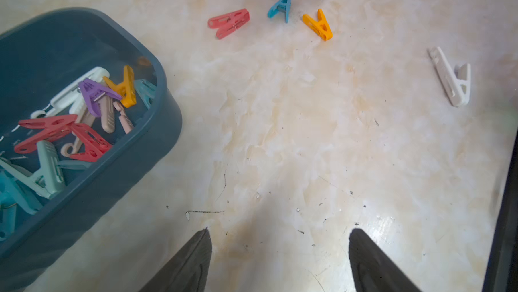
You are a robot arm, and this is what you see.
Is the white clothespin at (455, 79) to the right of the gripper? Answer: Yes
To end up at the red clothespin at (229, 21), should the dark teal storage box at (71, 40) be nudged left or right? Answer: Right
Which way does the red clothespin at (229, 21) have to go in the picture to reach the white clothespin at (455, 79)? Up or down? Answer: Down
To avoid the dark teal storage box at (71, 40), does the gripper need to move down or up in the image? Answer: Down
